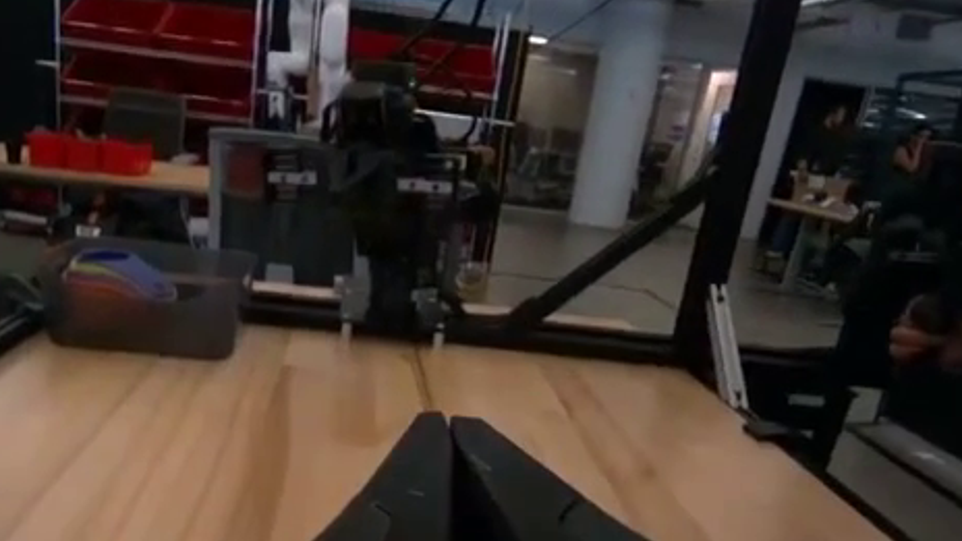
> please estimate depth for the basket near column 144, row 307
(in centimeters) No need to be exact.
~62 cm
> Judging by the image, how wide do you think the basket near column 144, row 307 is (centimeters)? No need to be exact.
~19 cm
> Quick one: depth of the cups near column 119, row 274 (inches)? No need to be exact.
~24 in
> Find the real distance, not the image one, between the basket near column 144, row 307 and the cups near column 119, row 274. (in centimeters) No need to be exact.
~4 cm
